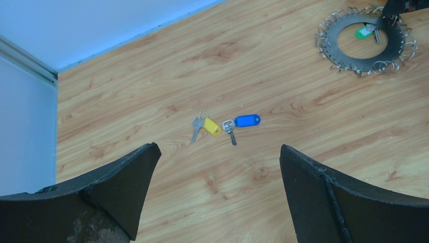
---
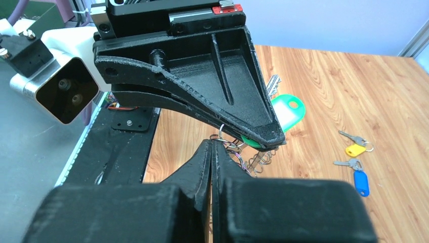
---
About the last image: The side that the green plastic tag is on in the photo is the right.
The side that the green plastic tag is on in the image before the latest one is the right.
